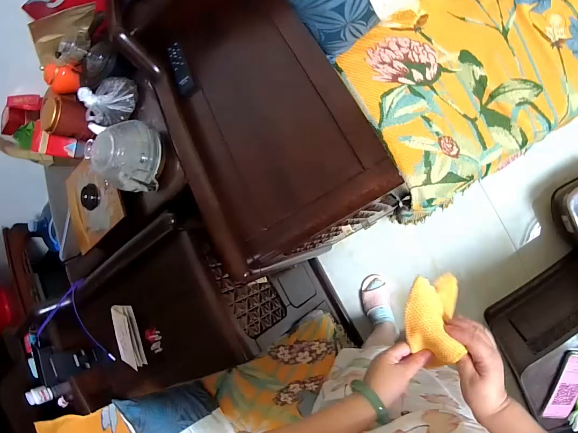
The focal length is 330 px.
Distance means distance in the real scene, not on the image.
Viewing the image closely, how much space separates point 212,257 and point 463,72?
696mm

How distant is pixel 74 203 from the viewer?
0.76 meters

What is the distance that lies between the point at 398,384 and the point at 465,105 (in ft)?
1.98

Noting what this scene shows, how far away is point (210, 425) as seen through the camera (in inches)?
32.27

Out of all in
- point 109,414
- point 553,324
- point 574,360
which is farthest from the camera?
point 109,414

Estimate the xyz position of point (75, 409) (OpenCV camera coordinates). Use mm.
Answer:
(-641, 563, 690)

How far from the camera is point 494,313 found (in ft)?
2.87

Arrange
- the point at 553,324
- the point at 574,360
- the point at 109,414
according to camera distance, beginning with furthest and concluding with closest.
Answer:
the point at 109,414, the point at 553,324, the point at 574,360

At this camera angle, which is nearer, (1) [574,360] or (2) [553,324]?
(1) [574,360]

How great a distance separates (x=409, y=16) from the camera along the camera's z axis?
0.68 m

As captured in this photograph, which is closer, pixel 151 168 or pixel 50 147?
pixel 151 168

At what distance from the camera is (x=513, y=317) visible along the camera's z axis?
0.75m

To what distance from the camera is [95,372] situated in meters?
0.73

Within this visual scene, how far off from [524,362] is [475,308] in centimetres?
46.8

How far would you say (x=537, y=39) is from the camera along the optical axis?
21.81 inches

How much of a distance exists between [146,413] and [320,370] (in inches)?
20.37

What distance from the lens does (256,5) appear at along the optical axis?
0.54 meters

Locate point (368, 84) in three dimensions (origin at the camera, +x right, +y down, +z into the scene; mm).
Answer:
(185, -315, 725)

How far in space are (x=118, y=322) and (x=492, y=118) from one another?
3.219ft

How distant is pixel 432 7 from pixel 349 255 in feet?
2.75

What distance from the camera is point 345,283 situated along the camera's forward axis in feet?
3.69

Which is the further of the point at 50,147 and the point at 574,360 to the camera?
the point at 50,147

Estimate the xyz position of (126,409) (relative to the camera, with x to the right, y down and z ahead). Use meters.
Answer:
(-0.477, 0.547, 0.739)
